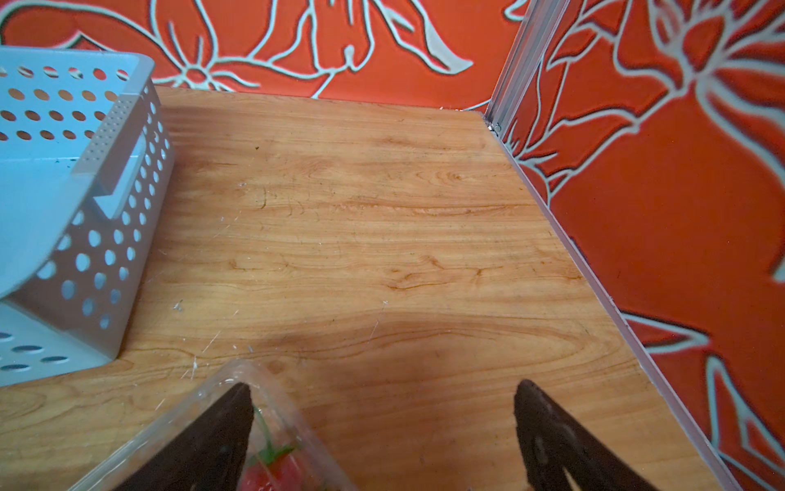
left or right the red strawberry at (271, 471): Left
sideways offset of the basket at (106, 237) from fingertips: Left by 160 millimetres
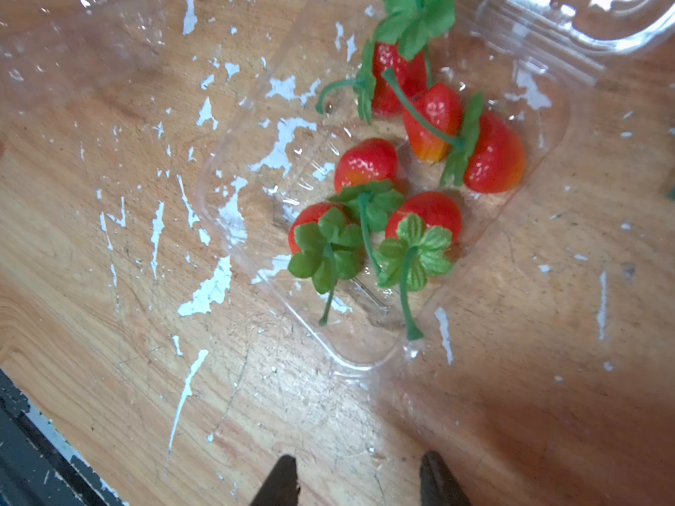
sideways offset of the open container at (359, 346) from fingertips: Left by 2 millimetres
